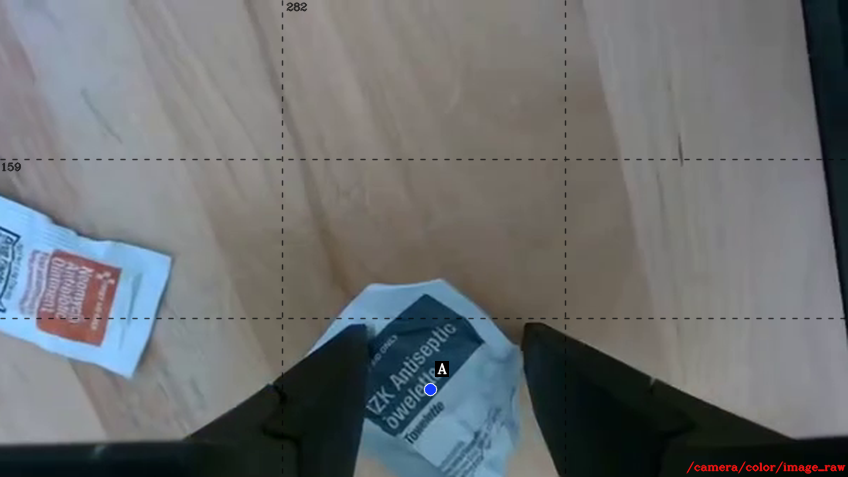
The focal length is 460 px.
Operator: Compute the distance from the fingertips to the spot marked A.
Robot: 12 mm
